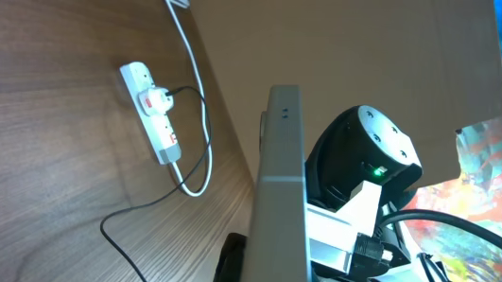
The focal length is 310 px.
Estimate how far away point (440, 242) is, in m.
2.704
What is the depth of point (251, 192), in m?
1.035
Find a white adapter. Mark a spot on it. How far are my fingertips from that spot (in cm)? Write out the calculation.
Where the fingertips would meet: pixel (279, 279), depth: about 9.5 cm
White adapter: pixel (144, 91), depth: about 56.8 cm
Forward = object depth - fingertip depth = 56.8 - 9.5 = 47.3 cm
Right of the fingertips: about -25.6 cm
Down from the fingertips: about -18.3 cm
Distance = sqrt(forward^2 + right^2 + down^2) = sqrt(47.3^2 + (-25.6)^2 + (-18.3)^2) = 56.8 cm
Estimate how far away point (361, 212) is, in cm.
15.2
